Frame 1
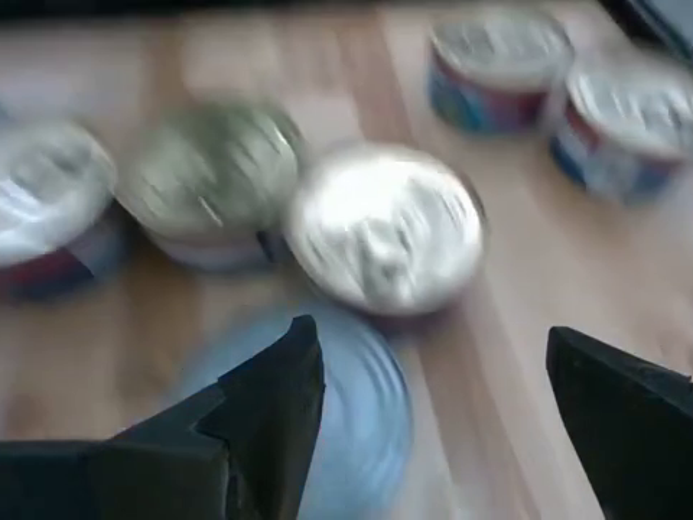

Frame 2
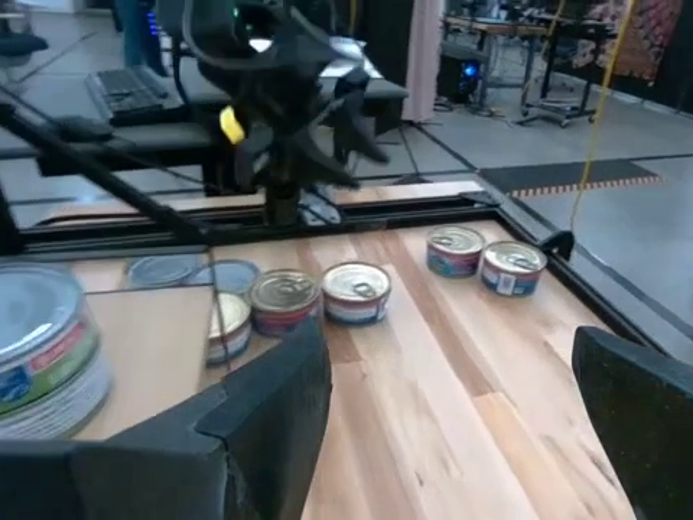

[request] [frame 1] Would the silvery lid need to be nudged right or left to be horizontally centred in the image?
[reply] right
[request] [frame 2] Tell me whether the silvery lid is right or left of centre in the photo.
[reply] left
